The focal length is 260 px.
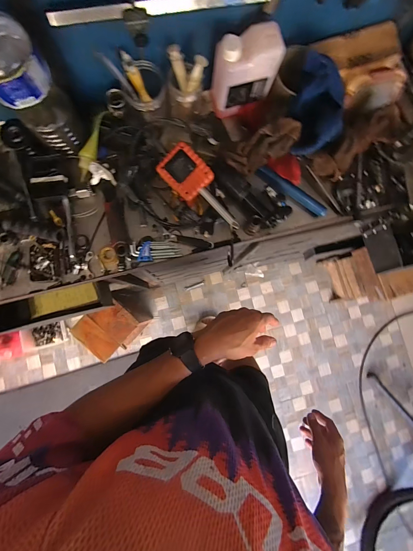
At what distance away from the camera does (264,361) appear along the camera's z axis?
4.875 feet

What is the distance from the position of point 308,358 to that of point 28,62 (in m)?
1.643

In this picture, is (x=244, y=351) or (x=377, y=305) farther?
(x=377, y=305)

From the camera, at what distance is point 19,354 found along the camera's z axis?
51.43 inches

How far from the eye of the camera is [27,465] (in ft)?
0.768

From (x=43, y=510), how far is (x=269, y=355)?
1436mm

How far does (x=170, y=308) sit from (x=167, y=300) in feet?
0.201

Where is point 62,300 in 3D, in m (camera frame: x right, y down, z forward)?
(-0.481, 0.082, 0.872)

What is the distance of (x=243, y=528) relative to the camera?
20.0 cm

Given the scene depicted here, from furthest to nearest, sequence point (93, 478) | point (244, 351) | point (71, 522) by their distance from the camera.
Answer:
1. point (244, 351)
2. point (93, 478)
3. point (71, 522)

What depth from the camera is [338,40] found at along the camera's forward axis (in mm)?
604

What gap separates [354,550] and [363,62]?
2156mm

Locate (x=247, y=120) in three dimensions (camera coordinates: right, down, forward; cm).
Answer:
(9.9, -37.2, 62.7)

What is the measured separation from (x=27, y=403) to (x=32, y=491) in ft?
5.415

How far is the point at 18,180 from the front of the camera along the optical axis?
0.618 m

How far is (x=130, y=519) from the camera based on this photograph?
0.177 m

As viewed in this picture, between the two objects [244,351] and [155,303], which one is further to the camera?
[155,303]

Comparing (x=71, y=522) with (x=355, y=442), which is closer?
(x=71, y=522)

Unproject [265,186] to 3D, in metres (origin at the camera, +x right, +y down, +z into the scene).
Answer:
(0.141, -0.213, 0.622)

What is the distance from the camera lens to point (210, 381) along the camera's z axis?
1.589 feet

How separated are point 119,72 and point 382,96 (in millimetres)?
616

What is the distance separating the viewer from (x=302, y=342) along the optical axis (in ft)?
5.040

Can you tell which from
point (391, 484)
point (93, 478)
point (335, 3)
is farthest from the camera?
point (391, 484)
